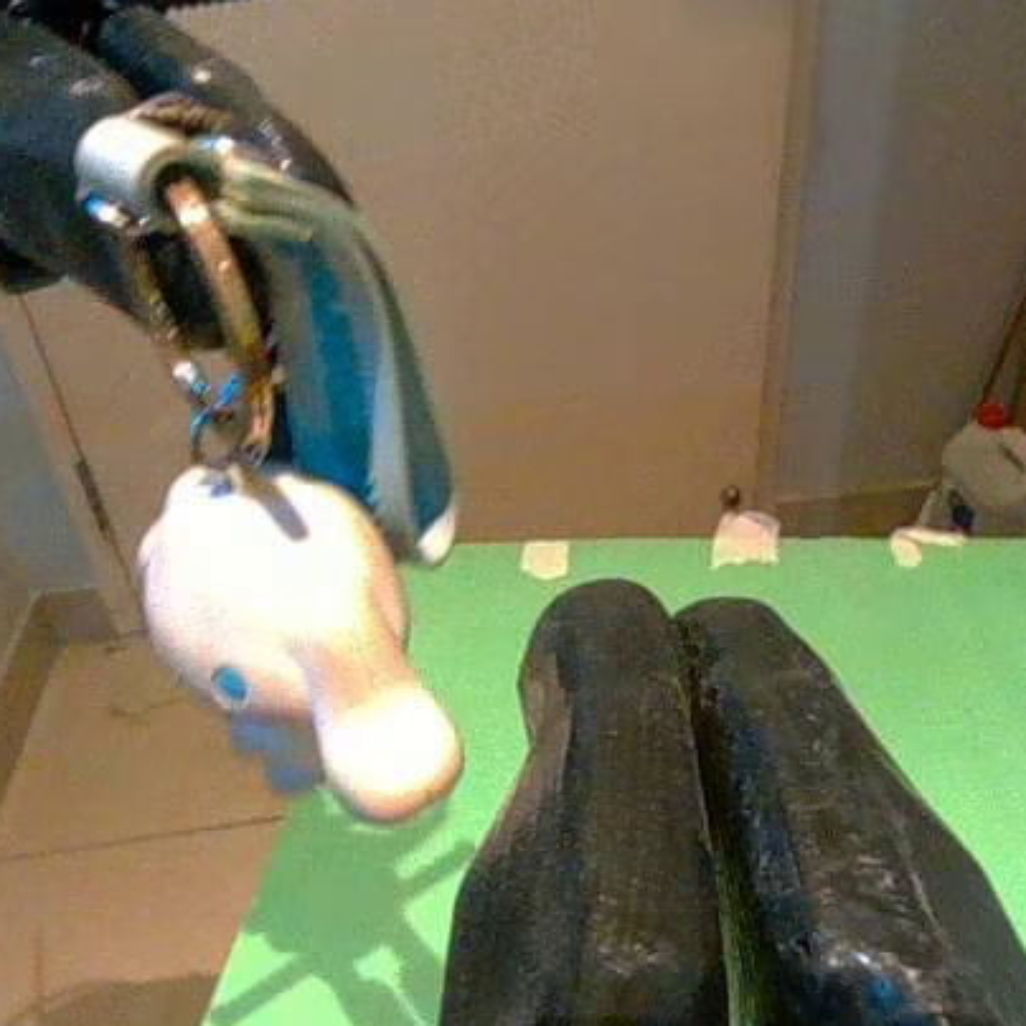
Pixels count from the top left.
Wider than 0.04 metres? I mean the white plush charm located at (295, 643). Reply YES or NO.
NO
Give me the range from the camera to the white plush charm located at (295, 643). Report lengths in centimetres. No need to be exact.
About 12 centimetres
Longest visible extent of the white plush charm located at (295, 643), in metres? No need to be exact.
About 0.04 metres
